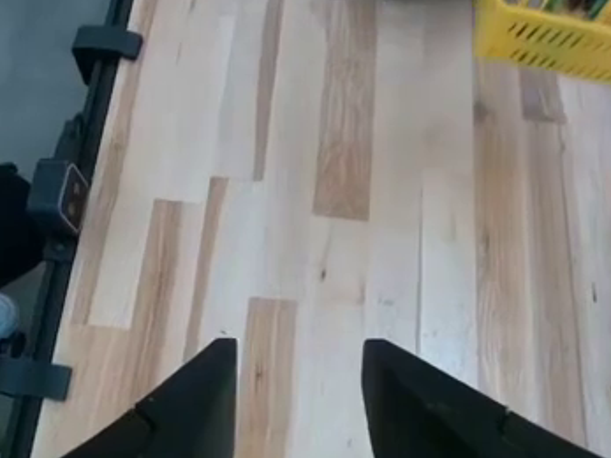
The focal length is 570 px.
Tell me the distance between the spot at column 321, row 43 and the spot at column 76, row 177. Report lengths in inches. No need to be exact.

10 inches

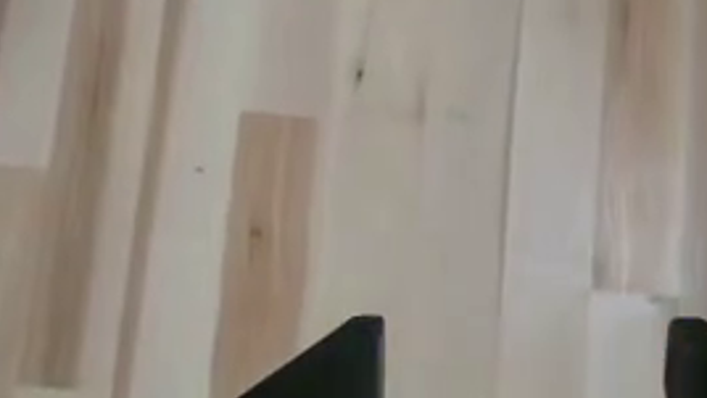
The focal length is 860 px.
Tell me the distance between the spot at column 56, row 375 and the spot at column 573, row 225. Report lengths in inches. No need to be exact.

10 inches

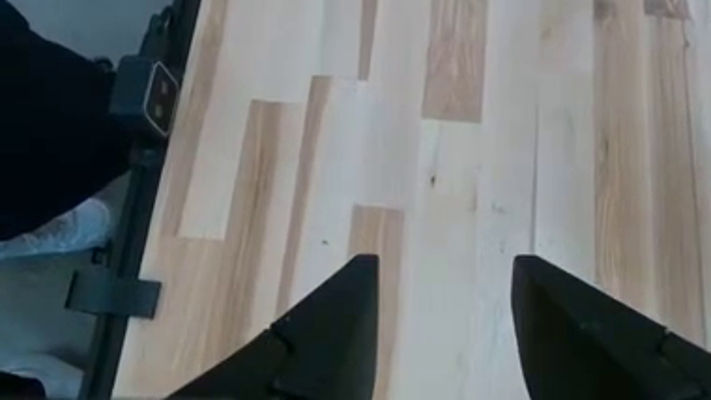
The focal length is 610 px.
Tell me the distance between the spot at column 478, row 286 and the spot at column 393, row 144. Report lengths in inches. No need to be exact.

5 inches

